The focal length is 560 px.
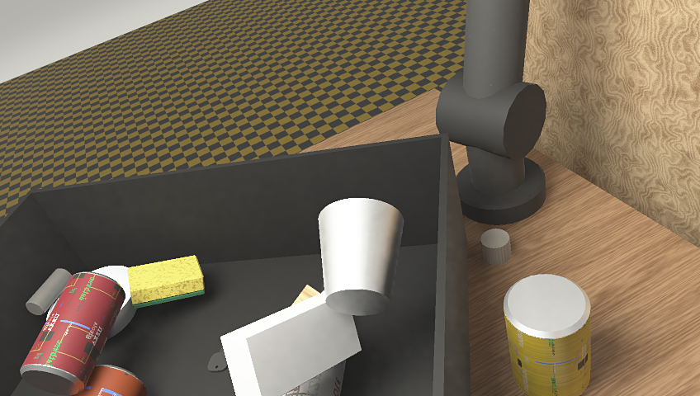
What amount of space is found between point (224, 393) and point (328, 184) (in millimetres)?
278

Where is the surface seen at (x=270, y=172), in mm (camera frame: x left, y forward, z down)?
(101, 709, -32)

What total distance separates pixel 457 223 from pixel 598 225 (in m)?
0.201

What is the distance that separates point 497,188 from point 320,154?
0.790 ft

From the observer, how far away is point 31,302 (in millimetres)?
745

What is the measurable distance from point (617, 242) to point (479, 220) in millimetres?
169

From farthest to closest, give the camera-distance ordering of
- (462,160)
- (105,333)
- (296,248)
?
(462,160) → (296,248) → (105,333)

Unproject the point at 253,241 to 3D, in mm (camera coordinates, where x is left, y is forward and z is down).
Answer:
(137, 794, 62)

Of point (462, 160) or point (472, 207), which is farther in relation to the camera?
point (462, 160)

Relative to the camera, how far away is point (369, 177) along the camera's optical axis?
0.692 metres

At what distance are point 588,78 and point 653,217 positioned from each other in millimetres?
232

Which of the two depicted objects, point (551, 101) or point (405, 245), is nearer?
point (405, 245)

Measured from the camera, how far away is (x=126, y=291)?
2.666 feet

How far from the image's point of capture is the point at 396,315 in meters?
0.670

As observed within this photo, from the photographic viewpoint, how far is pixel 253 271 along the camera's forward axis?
798mm

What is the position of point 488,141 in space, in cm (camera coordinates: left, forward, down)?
(-16.6, 67.2, -6.8)

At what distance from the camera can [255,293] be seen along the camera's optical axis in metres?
0.763

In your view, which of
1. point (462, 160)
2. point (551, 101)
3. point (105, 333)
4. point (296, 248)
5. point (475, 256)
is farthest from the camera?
point (551, 101)

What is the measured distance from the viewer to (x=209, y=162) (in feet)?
8.158

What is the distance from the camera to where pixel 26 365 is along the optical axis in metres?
0.568

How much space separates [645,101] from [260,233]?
1.827 ft

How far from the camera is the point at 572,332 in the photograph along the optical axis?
1.554 feet

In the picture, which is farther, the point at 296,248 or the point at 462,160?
the point at 462,160
